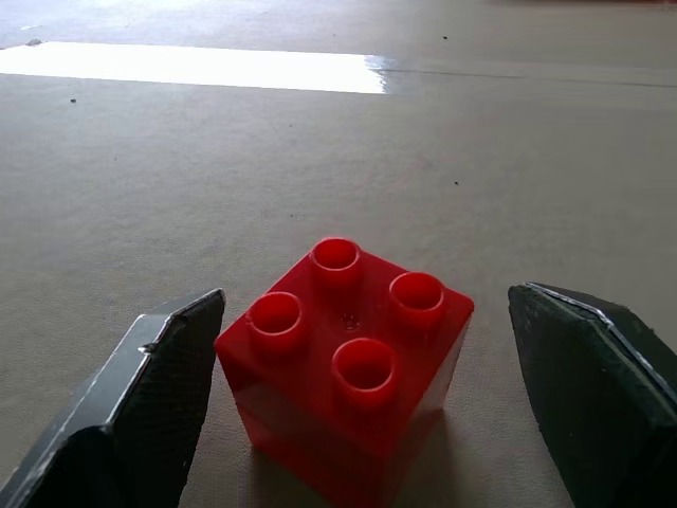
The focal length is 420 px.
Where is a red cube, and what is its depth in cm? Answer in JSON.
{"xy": [348, 365], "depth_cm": 6.9}
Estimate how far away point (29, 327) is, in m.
0.11
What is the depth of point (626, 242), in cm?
13.0
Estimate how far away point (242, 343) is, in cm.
7.3
